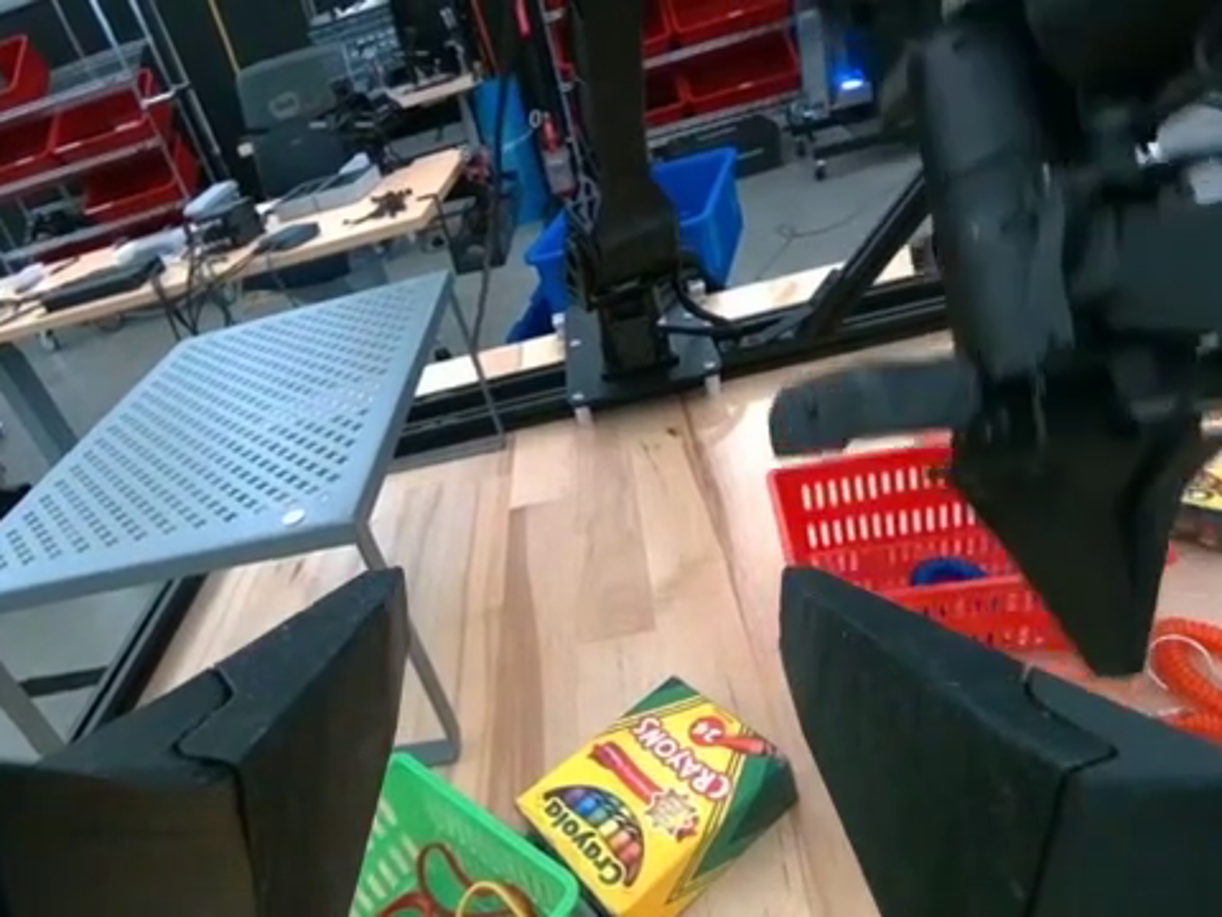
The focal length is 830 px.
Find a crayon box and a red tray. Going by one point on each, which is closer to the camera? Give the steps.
Crayon box: pixel (650, 811), depth: about 33.7 cm
Red tray: pixel (11, 54), depth: about 402.2 cm
Comparison: 33.7 < 402.2
Closer to the camera: crayon box
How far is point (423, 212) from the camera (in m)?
1.758
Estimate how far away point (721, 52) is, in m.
3.950
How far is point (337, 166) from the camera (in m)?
2.518
